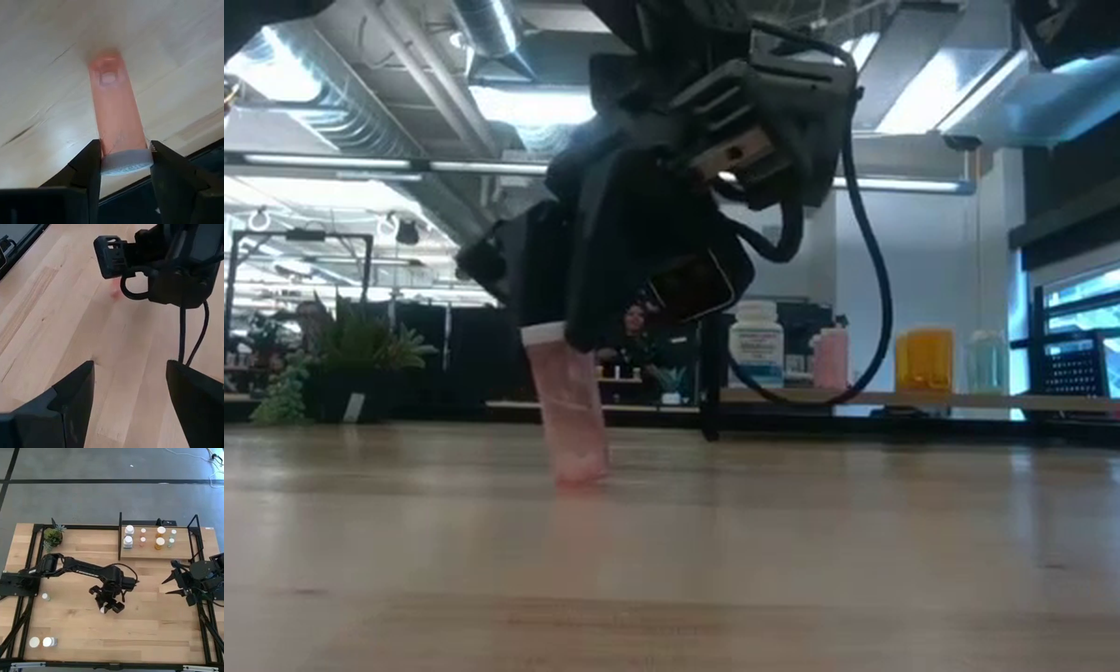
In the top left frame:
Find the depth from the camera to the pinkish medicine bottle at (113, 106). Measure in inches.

The pinkish medicine bottle at (113, 106) lies at roughly 4.0 inches from the camera.

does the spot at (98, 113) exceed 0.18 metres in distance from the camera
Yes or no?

No

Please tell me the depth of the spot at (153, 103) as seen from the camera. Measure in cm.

The distance between the lens and the spot at (153, 103) is 16.5 centimetres.

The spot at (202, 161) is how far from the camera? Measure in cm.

Relative to the camera, the spot at (202, 161) sits at a depth of 30.1 centimetres.

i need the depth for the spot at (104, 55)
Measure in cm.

The camera is separated from the spot at (104, 55) by 11.5 centimetres.

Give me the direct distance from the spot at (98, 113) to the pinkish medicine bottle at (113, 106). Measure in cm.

The direct distance between the spot at (98, 113) and the pinkish medicine bottle at (113, 106) works out to 1.0 centimetres.

